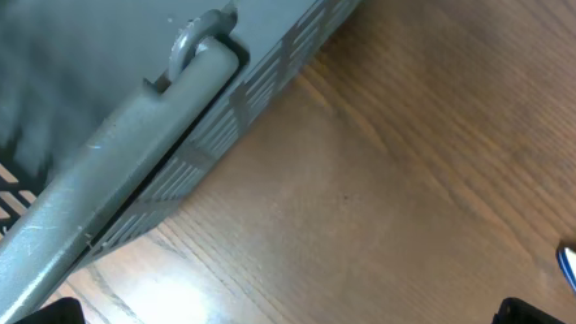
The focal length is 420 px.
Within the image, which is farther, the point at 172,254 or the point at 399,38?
the point at 399,38

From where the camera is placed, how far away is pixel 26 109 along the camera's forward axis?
14.28 inches

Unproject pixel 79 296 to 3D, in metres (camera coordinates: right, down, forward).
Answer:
(-0.173, 0.111, 0.344)

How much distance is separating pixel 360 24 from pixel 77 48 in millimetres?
254

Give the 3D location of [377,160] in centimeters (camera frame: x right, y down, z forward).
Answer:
(7.9, -0.1, 37.5)

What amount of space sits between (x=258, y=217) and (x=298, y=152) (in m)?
0.067

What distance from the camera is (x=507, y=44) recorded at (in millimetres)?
395

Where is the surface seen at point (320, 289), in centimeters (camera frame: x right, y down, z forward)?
(2.8, 11.0, 36.0)

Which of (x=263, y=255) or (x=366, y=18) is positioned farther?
(x=366, y=18)

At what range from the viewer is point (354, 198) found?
14.58 inches

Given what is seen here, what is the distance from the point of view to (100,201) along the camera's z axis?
0.421 feet

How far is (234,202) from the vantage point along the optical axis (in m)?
0.363

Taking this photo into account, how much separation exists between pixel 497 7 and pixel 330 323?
1.073 ft

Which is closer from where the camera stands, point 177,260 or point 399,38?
point 177,260

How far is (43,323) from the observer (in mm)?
83

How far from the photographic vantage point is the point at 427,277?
1.204 ft

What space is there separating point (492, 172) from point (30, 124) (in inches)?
16.10

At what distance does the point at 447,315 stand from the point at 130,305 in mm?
272

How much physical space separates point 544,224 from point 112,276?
381 mm

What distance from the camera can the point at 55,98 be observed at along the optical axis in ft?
1.197

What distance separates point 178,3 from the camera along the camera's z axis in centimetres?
38.1
